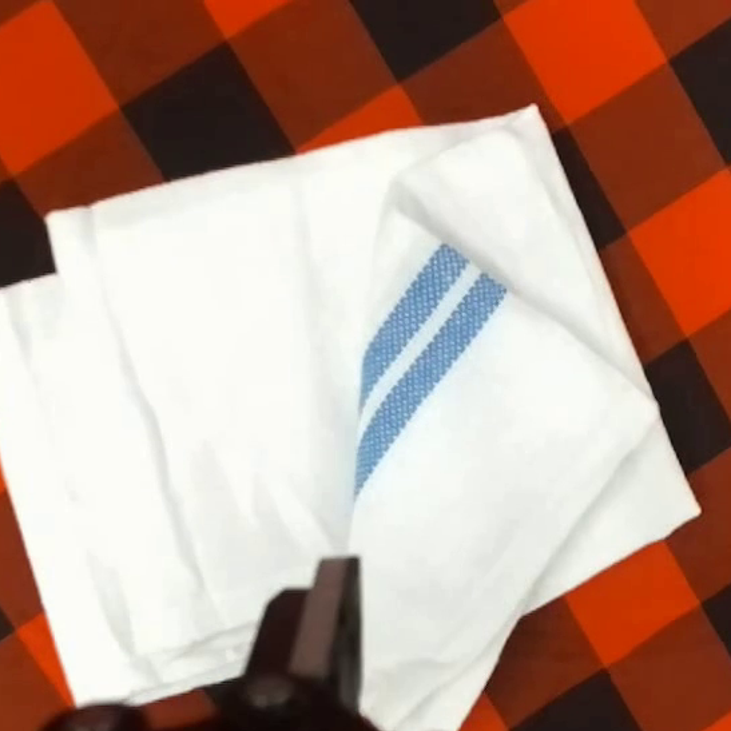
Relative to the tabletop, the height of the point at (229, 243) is 0 centimeters.
